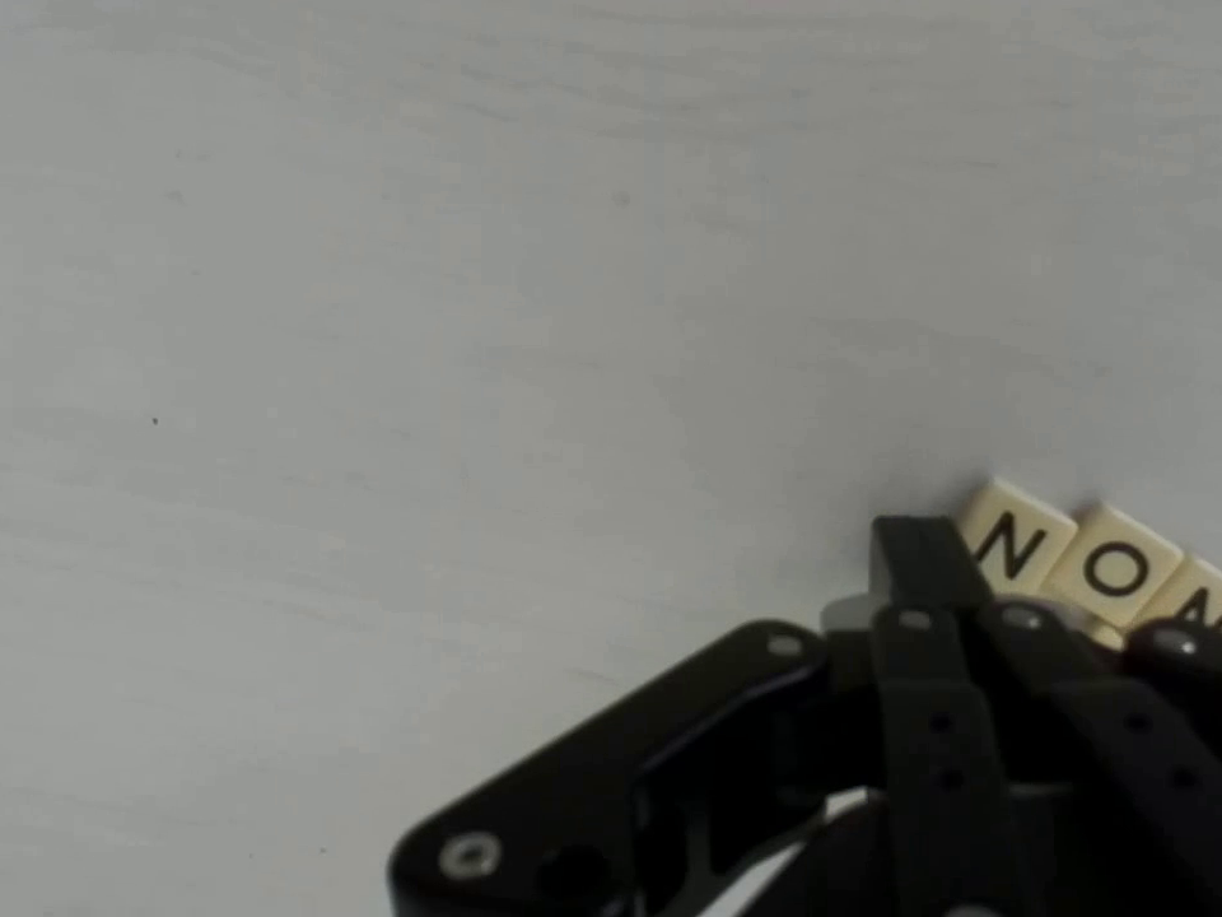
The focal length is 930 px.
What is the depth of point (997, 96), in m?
0.153
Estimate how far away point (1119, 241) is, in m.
0.159
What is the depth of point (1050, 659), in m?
0.118
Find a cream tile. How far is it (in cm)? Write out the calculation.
Location: (1116, 564)
Endpoints: (1089, 611), (1142, 524)
Span in pixels = √((1142 - 1089)² + (611 - 524)²) = 102 px
Physical span ≈ 1.9 cm
Depth = focal length × physical span / span in pixels = 930 × 1.9 / 102 = 17.3 cm
